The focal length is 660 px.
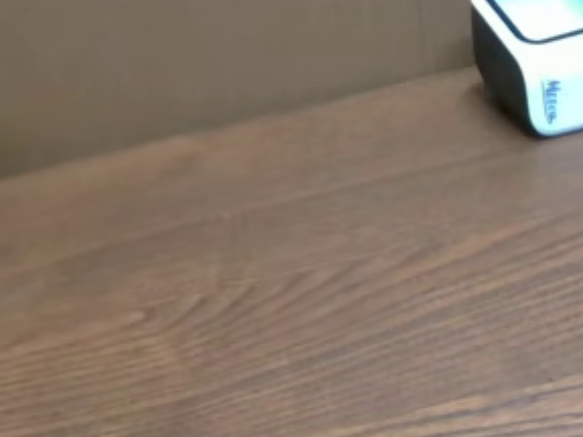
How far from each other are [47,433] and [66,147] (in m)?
0.355

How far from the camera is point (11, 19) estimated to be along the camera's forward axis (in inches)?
22.05

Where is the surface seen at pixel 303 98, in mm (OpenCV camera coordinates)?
(11, -113, 619)

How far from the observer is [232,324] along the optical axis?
374 mm

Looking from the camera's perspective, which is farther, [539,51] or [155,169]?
[155,169]

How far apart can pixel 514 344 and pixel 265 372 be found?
12.3 cm

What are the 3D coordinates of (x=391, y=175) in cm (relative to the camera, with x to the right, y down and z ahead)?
(7.1, -3.1, 47.5)

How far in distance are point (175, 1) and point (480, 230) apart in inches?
13.11

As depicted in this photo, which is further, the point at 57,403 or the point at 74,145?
the point at 74,145

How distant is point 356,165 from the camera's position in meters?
0.500

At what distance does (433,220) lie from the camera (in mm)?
419

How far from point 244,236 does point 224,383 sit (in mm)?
132

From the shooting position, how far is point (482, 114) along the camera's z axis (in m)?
0.525

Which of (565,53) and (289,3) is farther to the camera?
(289,3)

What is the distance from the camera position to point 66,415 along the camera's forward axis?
0.340 metres

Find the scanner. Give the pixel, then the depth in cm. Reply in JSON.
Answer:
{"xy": [559, 49], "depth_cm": 45.1}

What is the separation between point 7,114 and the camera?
0.604 metres

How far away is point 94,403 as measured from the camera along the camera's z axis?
345mm
